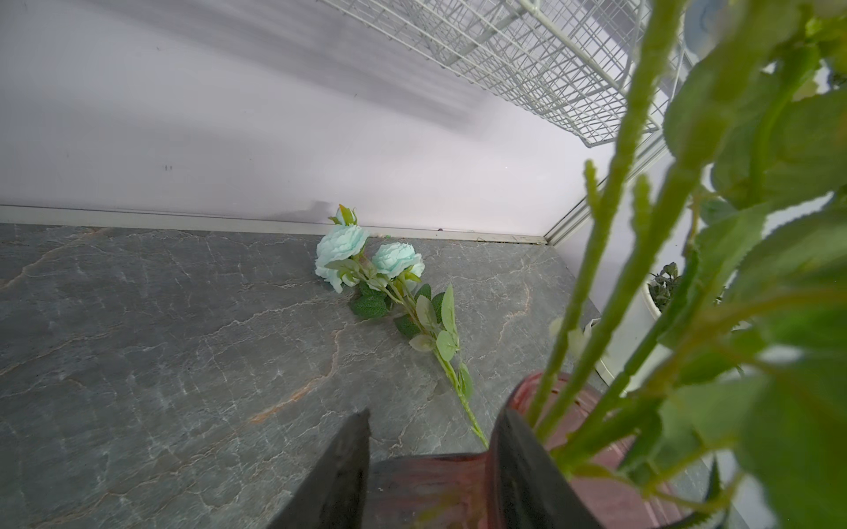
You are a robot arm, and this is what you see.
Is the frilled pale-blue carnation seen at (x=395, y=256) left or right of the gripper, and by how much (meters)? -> left: 0.036 m
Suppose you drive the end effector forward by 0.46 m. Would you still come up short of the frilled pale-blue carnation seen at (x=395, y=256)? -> no
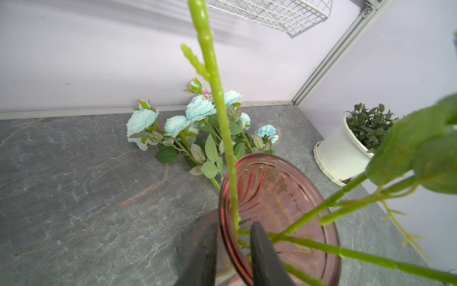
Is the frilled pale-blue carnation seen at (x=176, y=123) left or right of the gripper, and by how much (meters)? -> left: 0.110 m
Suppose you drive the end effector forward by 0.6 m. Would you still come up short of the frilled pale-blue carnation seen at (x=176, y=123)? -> no
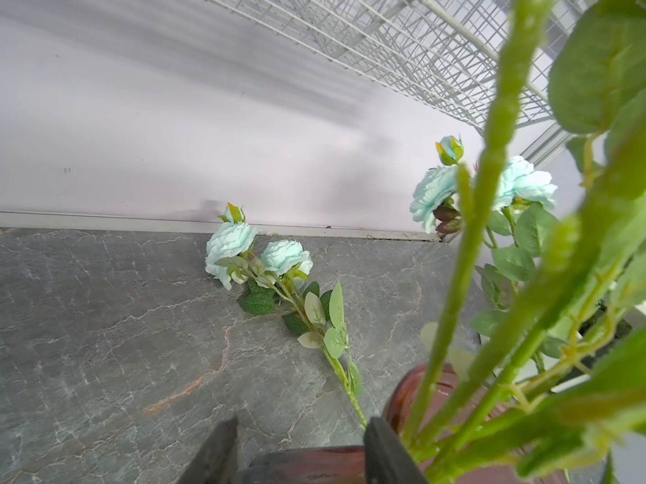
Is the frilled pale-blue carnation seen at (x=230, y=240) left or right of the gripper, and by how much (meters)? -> left: 0.069 m
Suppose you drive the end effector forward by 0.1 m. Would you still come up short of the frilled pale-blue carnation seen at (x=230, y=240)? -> yes
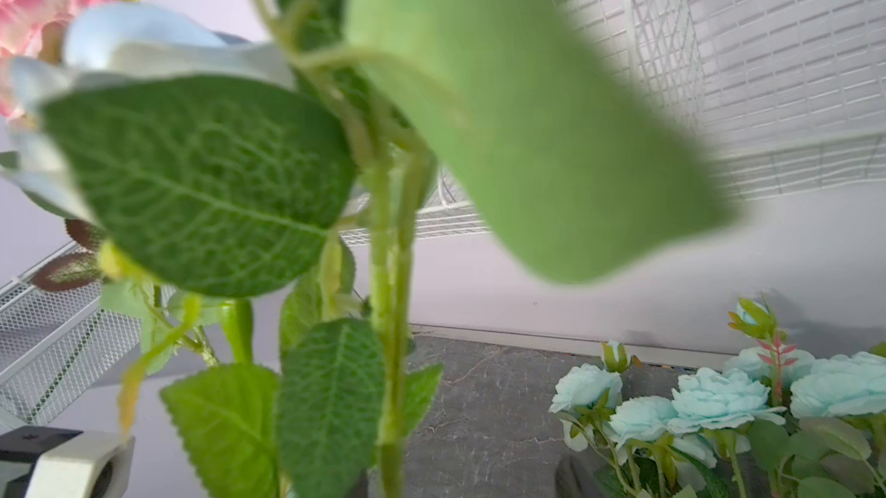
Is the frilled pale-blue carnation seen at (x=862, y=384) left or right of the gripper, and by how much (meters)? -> right: 0.247 m
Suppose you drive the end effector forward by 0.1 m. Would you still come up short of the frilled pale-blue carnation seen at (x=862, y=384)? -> yes
